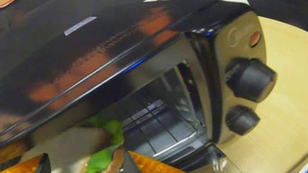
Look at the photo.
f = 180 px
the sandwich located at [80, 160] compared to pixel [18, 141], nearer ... pixel [18, 141]
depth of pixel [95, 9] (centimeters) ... 42.9
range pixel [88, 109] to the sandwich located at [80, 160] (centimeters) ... 9.0
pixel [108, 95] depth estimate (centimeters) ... 9.3
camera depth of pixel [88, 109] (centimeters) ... 9.2
